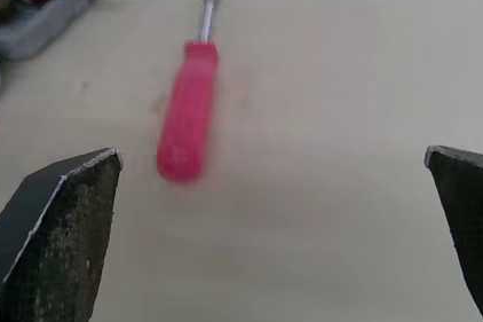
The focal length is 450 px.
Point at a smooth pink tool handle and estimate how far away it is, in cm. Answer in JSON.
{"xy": [180, 154], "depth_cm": 19.6}
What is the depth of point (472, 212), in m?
0.083
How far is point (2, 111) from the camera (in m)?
0.228
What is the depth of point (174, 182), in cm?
19.7
